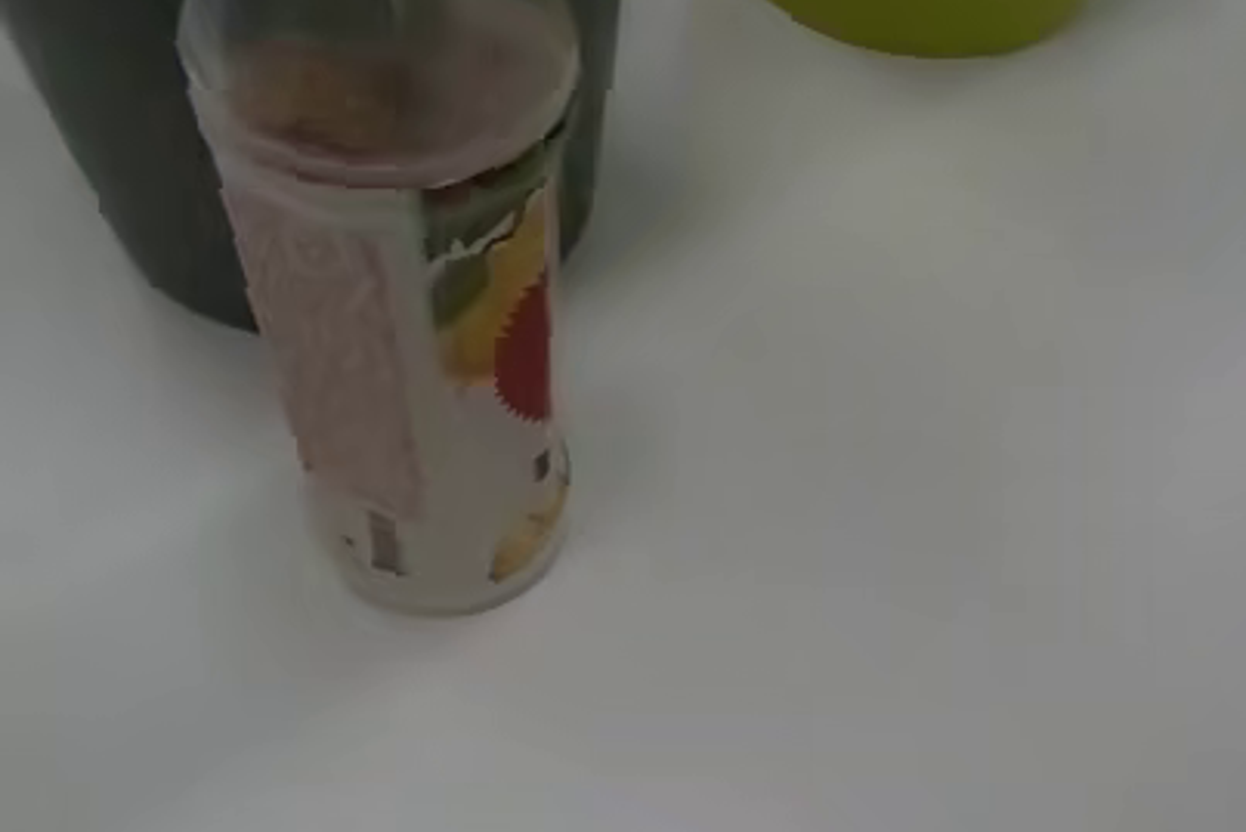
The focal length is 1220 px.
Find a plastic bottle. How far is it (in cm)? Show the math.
Pixel: (391, 156)
Endpoints: (207, 146), (575, 39)
Size in the image = √((575 - 207)² + (146 - 39)²) = 383 px
Actual size ≈ 6.6 cm
Distance = focal length · actual size / size in the image = 1220 · 6.6 / 383 = 21.0 cm
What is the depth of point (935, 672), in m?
0.329
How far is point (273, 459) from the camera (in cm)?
34.1
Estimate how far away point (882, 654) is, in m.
0.330
